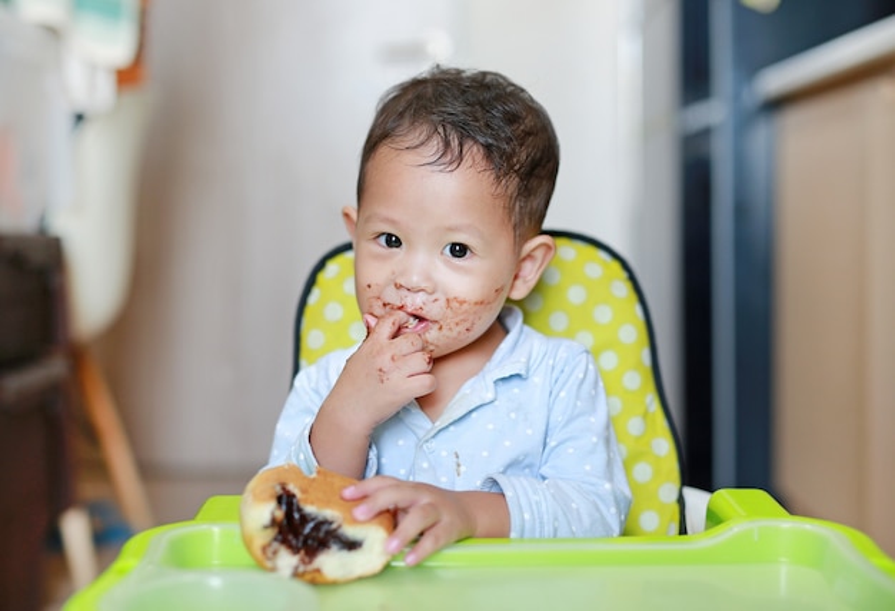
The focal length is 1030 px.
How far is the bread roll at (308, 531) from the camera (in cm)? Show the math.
Endpoints: (240, 524), (395, 524)
True size ≈ 10.2 cm
Size in the image = 395 − 240 = 155 px
Distance from the camera = focal length × true size / size in the image = 1030 × 10.2 / 155 = 67.8 cm
